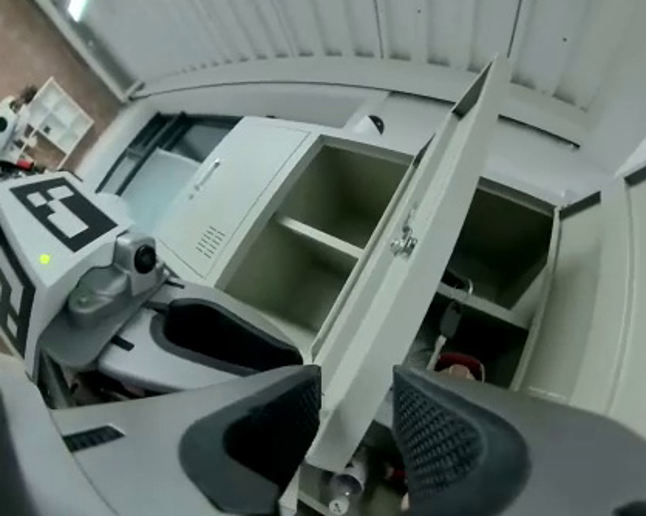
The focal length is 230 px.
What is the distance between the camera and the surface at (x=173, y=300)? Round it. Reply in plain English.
14 cm, roughly.
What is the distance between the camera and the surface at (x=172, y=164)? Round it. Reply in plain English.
227 cm, roughly.
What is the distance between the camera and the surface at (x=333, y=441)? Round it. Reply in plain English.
11 cm, roughly.
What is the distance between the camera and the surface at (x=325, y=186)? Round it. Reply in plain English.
65 cm, roughly.
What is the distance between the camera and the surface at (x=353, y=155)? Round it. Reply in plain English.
53 cm, roughly.
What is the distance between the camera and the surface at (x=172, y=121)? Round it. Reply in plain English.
262 cm, roughly.
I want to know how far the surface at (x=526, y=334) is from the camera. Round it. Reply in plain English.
About 32 cm.
